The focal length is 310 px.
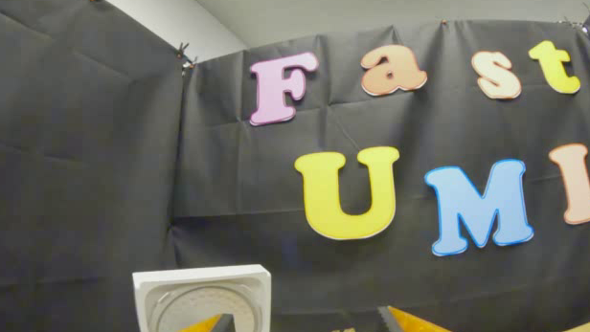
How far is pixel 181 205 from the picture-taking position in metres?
1.177

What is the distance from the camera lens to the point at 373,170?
38.03 inches

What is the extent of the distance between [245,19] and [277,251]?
2.623 meters

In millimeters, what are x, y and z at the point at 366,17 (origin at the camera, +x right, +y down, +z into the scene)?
(649, -1564, 2464)

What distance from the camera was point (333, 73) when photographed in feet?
3.785

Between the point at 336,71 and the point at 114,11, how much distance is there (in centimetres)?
100.3

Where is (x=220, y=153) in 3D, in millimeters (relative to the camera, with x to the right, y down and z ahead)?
(-297, -58, 1198)

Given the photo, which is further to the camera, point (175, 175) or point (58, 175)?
point (175, 175)

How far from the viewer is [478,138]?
2.945 feet

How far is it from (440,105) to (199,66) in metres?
1.153

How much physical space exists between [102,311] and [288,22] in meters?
2.930

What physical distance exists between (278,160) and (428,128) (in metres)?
0.545

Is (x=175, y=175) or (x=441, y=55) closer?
(x=441, y=55)

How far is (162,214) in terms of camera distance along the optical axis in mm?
1136

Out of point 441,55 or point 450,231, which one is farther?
point 441,55

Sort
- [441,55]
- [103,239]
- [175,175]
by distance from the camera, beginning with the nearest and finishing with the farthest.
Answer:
1. [103,239]
2. [441,55]
3. [175,175]

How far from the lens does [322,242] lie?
954 mm

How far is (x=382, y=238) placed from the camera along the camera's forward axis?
2.958 feet

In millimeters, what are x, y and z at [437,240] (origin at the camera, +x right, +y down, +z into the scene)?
(440, 258, 845)

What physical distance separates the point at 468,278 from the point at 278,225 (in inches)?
26.08

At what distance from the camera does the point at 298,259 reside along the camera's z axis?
95.8 centimetres

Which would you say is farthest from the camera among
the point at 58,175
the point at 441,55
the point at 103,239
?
the point at 441,55

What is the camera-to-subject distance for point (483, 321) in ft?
2.297
